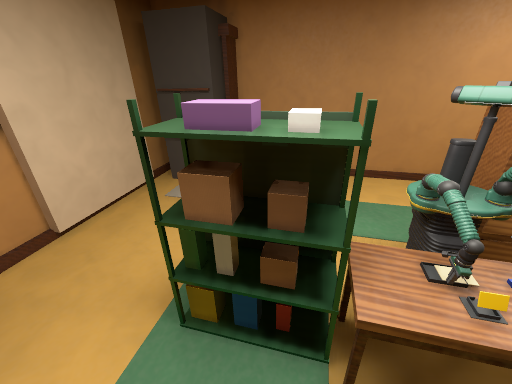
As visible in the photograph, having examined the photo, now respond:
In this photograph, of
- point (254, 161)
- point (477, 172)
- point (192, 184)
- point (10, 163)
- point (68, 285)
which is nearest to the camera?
point (192, 184)

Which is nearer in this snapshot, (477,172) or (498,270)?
(498,270)

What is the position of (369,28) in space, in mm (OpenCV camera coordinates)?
(1676, -2414, 3530)

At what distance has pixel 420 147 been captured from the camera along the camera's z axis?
403.1cm

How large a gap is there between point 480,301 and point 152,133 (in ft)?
5.589

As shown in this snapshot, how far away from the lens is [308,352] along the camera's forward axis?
162.0cm

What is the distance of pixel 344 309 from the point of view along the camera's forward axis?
1.798 m

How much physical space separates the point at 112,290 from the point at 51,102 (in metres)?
2.154

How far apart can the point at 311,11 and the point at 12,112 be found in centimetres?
397.0

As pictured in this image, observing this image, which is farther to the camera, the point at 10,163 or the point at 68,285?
the point at 10,163

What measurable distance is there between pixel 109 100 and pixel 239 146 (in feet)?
9.287

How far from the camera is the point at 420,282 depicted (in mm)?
1286

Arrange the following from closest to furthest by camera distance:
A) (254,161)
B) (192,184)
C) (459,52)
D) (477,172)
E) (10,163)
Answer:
(192,184) < (254,161) < (477,172) < (10,163) < (459,52)

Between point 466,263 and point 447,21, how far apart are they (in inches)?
150.22

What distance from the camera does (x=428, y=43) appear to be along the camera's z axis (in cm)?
343.4

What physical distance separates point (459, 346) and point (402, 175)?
12.433 ft

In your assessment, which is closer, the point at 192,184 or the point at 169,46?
the point at 192,184

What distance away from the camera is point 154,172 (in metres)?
4.552

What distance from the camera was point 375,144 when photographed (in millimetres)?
4190

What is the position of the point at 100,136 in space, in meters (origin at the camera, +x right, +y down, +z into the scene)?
(-2.120, -0.757, 3.259)

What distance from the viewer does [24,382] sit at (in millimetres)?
1535

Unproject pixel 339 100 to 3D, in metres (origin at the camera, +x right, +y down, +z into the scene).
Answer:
(1.410, -1.545, 4.037)

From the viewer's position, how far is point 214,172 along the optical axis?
50.69 inches
